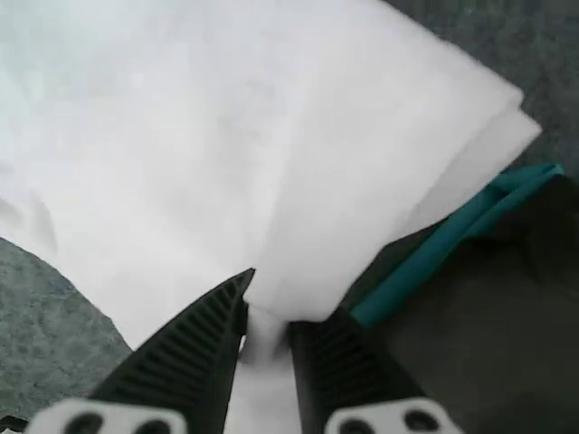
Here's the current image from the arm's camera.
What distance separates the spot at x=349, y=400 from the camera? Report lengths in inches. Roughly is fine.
3 inches
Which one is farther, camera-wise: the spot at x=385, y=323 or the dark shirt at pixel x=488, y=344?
The spot at x=385, y=323
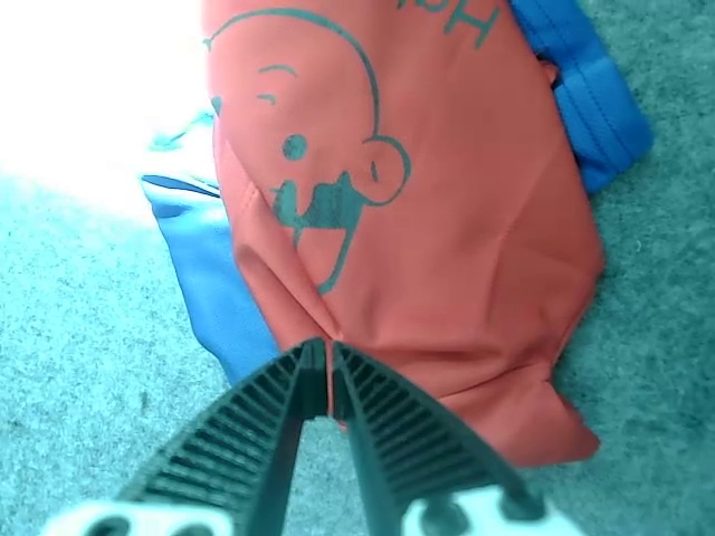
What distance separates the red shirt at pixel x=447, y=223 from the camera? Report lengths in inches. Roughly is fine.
8 inches
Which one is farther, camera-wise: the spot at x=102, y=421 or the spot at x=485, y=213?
The spot at x=102, y=421
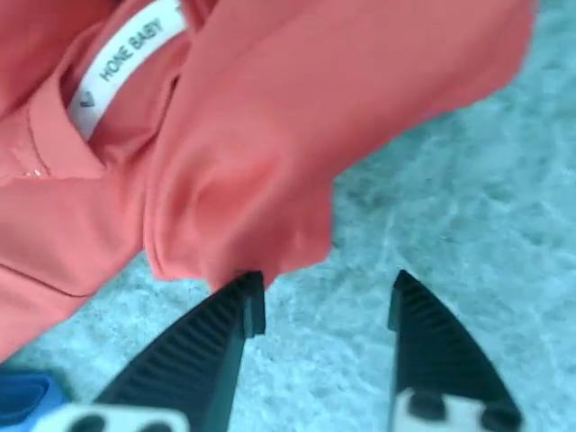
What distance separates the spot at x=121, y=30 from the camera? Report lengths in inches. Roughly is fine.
5 inches
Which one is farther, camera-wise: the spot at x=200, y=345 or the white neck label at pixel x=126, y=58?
The white neck label at pixel x=126, y=58
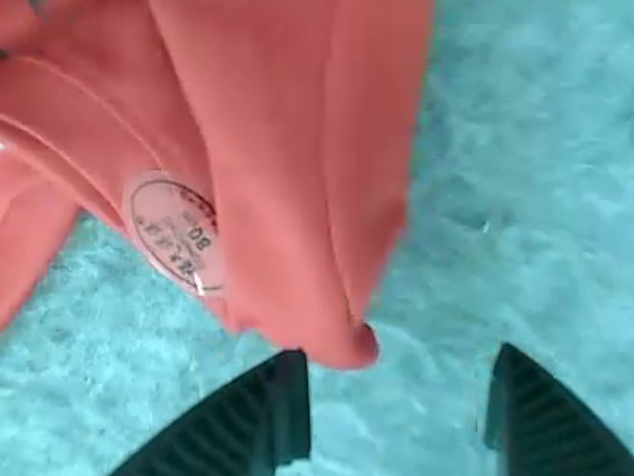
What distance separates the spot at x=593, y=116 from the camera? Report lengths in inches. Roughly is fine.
8 inches
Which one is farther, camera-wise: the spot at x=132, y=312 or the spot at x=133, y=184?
The spot at x=132, y=312
